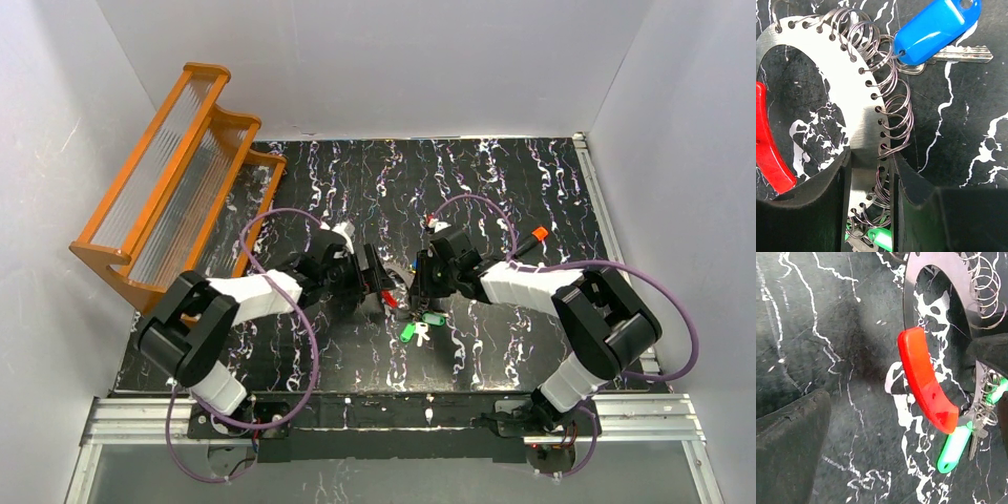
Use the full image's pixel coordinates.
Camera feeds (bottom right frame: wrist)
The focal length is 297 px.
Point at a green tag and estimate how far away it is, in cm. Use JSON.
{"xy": [952, 446], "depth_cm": 23.4}
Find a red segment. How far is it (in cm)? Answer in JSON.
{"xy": [924, 379], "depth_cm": 14.3}
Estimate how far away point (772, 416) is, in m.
0.104
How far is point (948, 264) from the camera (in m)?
0.163
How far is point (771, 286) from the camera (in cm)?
12.3
